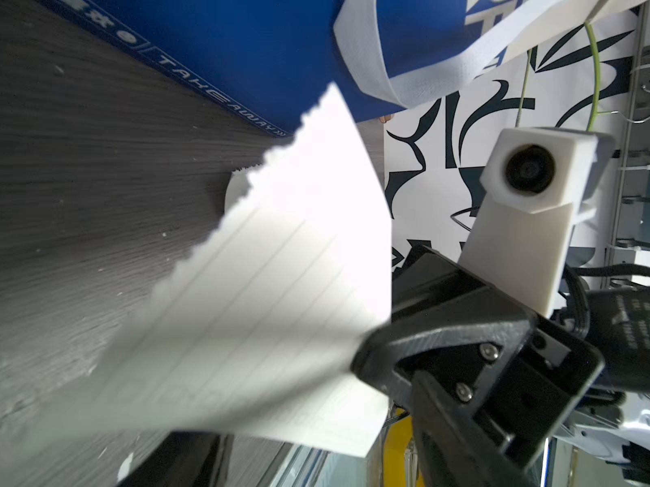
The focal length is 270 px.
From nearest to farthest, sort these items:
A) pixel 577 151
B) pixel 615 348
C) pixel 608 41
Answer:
pixel 577 151
pixel 615 348
pixel 608 41

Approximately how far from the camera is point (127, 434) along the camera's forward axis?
14.7 cm

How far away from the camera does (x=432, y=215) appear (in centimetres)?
68.0

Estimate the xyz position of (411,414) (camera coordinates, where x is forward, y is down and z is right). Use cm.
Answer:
(7.9, 4.5, 2.4)

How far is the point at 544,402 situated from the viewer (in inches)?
4.71

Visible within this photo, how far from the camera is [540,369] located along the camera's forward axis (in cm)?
12.5

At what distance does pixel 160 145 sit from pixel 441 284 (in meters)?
0.167

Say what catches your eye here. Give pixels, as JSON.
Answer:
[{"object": "held receipt", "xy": [268, 274]}]

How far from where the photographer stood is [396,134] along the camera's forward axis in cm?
66.3

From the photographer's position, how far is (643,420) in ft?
0.812

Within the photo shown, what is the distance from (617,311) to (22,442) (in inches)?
11.62

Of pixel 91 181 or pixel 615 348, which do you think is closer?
pixel 91 181

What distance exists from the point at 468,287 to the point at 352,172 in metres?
0.100

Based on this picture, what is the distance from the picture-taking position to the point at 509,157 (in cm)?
12.8

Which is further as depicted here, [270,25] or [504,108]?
[504,108]

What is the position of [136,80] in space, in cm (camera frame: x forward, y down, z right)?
(14.0, -8.1, -10.0)

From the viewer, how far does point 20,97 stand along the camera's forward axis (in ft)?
0.333

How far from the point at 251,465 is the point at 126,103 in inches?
10.90
